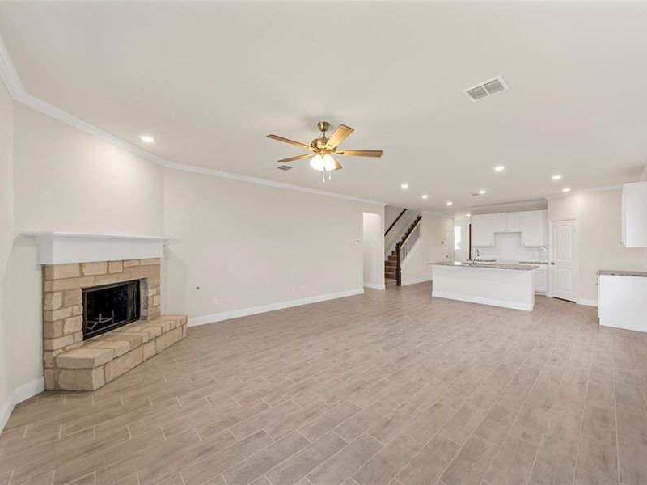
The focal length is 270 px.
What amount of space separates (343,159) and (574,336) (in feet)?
15.2

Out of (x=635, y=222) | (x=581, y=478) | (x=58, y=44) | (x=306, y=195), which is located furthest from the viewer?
(x=306, y=195)

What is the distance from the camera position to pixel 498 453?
1858 millimetres

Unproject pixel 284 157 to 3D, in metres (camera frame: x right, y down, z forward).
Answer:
(-0.60, -1.33, 4.31)

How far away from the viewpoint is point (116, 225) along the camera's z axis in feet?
12.4

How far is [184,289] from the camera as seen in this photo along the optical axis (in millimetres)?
4831

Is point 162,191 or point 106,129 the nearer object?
point 106,129

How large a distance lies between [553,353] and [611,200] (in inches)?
195

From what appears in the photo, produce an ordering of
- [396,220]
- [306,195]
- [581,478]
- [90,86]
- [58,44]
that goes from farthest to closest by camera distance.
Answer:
1. [396,220]
2. [306,195]
3. [90,86]
4. [58,44]
5. [581,478]

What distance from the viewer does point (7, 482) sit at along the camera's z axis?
5.73ft

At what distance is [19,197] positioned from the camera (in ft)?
8.78

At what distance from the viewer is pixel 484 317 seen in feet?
17.4

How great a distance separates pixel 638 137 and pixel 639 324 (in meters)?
3.20

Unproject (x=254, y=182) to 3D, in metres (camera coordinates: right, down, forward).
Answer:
(-1.41, -1.24, 5.69)

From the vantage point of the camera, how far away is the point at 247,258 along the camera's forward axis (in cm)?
563

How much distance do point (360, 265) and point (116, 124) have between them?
6.26 metres

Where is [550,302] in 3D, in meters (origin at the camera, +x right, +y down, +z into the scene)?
(5.63, 1.49, 6.57)

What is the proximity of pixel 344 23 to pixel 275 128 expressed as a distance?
1.72 m

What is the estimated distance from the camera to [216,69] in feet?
7.13

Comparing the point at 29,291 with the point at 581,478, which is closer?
the point at 581,478

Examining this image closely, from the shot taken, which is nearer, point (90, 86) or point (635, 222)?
point (90, 86)

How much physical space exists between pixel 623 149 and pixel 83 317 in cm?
734

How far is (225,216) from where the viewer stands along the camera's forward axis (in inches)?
210
